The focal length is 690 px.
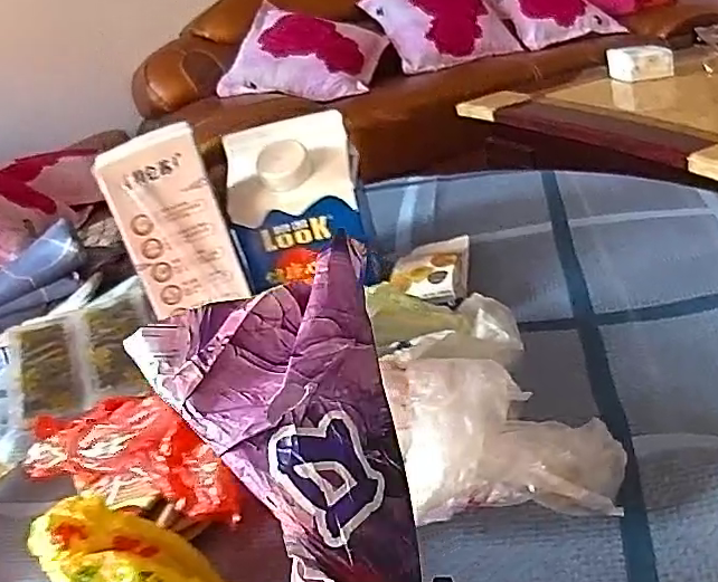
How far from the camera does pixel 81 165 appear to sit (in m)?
1.865

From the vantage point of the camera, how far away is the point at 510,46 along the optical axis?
2379 mm

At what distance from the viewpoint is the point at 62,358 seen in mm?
413

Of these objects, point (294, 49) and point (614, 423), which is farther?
point (294, 49)

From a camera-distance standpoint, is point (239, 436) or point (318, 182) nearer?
point (239, 436)

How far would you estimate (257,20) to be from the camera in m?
2.337

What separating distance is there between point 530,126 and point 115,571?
4.248 feet

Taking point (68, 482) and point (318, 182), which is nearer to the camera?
point (68, 482)

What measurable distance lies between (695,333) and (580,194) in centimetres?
17.6

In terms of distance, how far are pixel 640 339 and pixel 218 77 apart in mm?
2223

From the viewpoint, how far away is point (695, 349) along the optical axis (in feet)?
0.954

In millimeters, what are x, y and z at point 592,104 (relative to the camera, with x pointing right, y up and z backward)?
(478, 405, -1354)

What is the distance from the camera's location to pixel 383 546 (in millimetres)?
108

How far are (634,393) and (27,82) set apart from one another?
104.68 inches

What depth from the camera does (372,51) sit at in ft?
7.607

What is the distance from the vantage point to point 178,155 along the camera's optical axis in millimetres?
337

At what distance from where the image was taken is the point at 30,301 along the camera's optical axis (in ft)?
3.357

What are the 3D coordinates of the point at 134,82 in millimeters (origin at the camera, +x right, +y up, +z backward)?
(-839, 831, -2483)

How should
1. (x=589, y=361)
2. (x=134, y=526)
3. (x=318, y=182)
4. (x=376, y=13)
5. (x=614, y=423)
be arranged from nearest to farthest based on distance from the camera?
(x=134, y=526) < (x=614, y=423) < (x=589, y=361) < (x=318, y=182) < (x=376, y=13)

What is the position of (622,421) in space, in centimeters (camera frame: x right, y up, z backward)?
(10.7, -5.0, -26.2)

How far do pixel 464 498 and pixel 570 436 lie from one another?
0.042 meters

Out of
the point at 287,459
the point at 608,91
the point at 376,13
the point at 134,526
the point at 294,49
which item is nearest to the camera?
the point at 287,459

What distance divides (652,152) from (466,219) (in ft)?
2.532
